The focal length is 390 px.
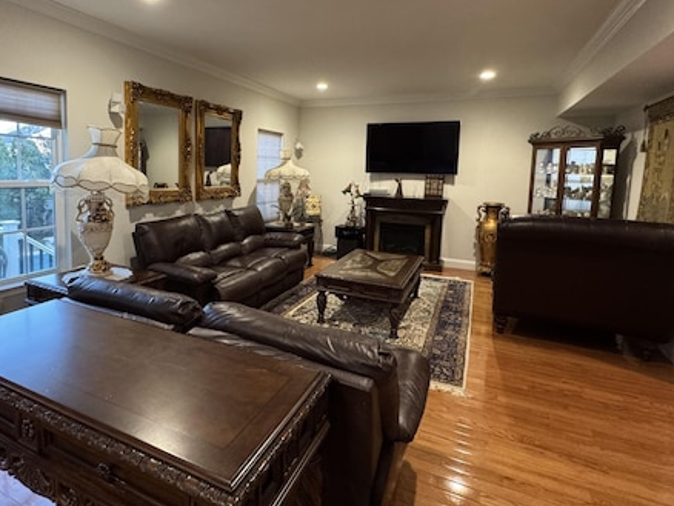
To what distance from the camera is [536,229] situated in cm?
339

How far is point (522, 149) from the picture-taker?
5.76m

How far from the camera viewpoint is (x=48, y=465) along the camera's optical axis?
1.03m

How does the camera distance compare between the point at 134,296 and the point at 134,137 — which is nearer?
the point at 134,296

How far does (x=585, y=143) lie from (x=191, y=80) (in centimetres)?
462

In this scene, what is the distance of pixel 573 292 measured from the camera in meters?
3.47

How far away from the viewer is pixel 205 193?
14.6 ft

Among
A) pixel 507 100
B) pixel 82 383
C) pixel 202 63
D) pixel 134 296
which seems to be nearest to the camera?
pixel 82 383

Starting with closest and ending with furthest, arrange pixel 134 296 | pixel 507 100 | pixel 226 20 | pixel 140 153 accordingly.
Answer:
pixel 134 296
pixel 226 20
pixel 140 153
pixel 507 100

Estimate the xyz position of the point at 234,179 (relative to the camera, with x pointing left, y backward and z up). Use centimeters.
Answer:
(140, -499, 101)

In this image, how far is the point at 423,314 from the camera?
4.13 meters

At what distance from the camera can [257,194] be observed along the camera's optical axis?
5679 millimetres

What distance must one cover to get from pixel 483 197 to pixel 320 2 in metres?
4.21

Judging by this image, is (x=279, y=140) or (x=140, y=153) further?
(x=279, y=140)

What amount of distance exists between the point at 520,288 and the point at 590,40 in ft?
7.46

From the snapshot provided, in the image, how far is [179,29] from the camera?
3082 millimetres

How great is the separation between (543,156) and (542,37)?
2.14m

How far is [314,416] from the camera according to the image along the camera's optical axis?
1.21 m

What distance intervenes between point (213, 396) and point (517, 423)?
6.99 ft

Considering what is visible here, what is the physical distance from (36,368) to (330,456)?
1.01 meters

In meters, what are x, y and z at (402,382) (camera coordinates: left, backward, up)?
(-0.28, -1.95, -0.58)

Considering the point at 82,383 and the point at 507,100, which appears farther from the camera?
the point at 507,100

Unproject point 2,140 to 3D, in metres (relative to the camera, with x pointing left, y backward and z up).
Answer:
(2.46, -2.48, 0.82)
